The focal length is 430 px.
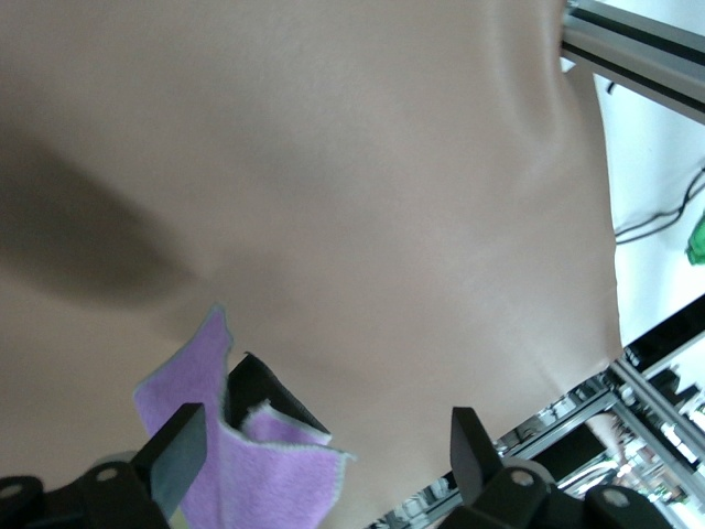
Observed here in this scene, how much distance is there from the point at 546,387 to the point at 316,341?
83.5 centimetres

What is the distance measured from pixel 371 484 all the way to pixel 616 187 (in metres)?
0.864

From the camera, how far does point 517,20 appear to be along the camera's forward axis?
15.34 inches

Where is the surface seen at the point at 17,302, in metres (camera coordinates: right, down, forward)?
(-0.297, 0.029, 0.371)

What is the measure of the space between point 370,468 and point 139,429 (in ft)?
1.971

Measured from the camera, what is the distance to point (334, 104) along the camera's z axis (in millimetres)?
371

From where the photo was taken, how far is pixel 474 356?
0.826 metres

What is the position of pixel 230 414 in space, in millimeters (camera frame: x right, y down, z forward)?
(-95, 110, 322)

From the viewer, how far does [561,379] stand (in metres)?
1.161

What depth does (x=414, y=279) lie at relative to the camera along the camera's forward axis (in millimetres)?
580

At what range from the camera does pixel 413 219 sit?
0.505 m

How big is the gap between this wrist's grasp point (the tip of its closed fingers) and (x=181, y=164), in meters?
0.274

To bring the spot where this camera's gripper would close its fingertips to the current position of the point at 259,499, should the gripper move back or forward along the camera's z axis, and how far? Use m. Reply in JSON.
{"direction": "forward", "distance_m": 0.064}

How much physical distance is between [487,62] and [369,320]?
348 mm

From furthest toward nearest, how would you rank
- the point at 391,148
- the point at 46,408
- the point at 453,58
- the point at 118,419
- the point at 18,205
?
the point at 118,419, the point at 46,408, the point at 391,148, the point at 453,58, the point at 18,205

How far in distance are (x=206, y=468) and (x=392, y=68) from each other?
33.7cm

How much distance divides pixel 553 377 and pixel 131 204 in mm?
1095

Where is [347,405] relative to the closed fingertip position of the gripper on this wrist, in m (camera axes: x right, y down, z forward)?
(-0.004, 0.173, 0.576)

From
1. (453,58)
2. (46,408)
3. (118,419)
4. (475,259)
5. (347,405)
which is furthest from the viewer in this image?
(347,405)

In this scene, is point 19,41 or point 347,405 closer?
point 19,41

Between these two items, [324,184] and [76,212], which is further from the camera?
[324,184]

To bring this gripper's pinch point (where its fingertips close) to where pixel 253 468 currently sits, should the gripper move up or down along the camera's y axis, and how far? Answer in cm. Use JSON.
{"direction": "down", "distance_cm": 4.3}

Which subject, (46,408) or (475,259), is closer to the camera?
(46,408)

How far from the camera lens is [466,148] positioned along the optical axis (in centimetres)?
46.6

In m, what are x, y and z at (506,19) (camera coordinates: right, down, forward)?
(0.137, -0.228, 0.385)

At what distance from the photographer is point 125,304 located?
1.372 feet

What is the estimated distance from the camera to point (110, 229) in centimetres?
36.1
